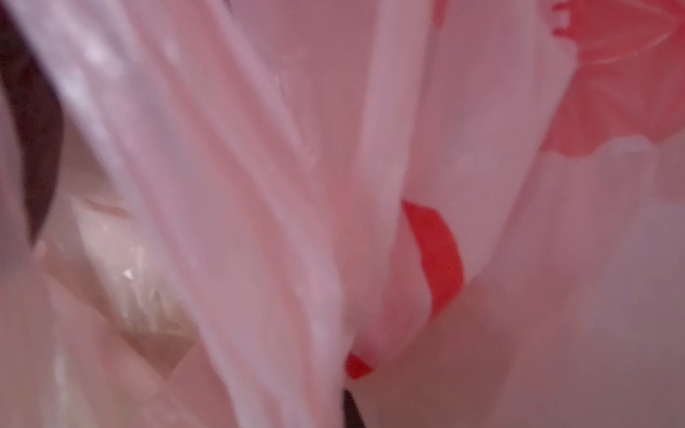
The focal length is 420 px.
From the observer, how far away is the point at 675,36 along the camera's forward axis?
9.7 cm

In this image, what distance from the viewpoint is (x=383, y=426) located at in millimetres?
112

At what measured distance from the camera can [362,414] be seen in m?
0.110

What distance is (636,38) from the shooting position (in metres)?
0.096
